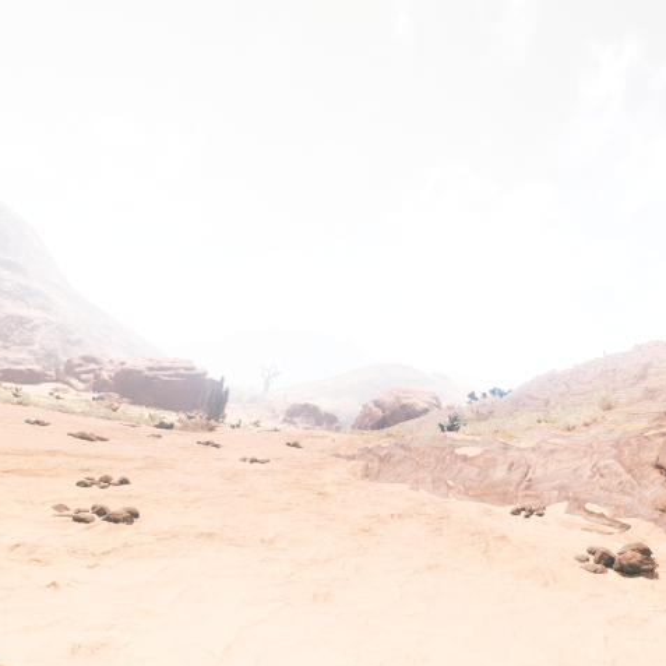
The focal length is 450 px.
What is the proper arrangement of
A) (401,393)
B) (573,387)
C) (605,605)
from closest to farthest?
1. (605,605)
2. (573,387)
3. (401,393)

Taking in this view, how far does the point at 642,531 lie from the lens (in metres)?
4.66

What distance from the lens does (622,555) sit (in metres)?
3.67

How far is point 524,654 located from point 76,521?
3.36m

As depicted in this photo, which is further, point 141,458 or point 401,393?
point 401,393

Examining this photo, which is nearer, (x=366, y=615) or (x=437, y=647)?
(x=437, y=647)

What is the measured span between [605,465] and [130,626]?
6.42 metres

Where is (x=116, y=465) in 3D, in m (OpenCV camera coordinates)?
(-3.06, 1.93, 6.46)

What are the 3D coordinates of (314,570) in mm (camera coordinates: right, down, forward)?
(-130, 1846, 3349)

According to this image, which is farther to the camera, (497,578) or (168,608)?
(497,578)

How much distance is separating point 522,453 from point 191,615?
663cm

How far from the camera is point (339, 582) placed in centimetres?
314

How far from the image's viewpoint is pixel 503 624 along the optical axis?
2.68 meters

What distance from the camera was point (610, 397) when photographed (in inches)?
363

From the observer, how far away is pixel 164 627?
2.13 m

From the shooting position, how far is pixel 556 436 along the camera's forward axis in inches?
309

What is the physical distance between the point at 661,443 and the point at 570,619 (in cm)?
429

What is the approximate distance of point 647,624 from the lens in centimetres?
276

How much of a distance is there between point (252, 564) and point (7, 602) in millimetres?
1475

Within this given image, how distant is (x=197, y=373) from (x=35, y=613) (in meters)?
42.0

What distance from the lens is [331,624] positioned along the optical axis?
2430mm

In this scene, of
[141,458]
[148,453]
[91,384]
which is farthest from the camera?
[91,384]

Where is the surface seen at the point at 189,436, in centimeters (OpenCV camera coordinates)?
(-399, 298, 1264)
